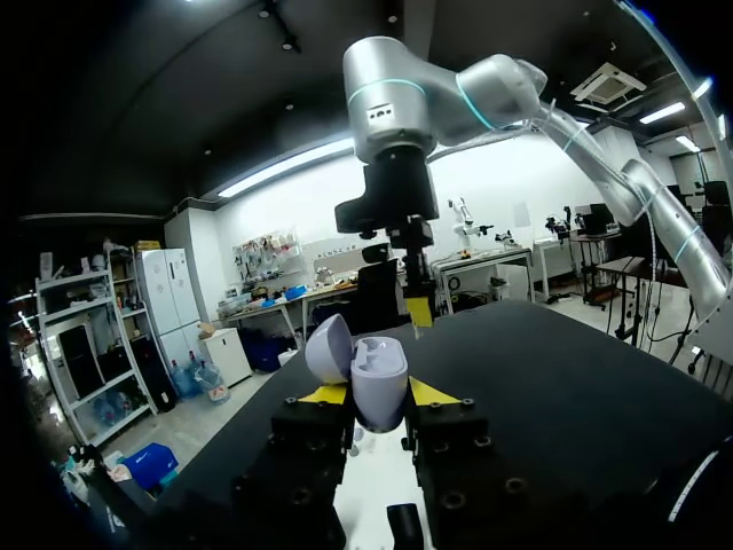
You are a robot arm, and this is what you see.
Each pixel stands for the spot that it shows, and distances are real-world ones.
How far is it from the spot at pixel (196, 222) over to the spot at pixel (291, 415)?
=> 161.0in
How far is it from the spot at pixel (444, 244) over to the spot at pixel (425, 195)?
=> 113.7in
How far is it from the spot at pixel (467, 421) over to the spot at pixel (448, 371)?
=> 13.2in
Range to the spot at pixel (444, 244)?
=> 117.1in
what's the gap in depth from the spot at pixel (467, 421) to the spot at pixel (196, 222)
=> 107.8in
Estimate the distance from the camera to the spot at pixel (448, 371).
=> 14.9in
